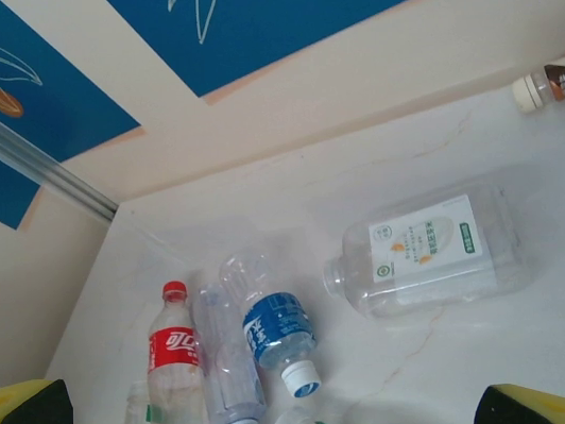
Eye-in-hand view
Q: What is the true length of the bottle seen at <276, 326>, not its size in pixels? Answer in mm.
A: Approximately 162 millimetres
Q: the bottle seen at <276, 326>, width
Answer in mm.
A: Approximately 59 millimetres
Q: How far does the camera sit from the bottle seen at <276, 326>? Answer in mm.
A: Approximately 379 millimetres
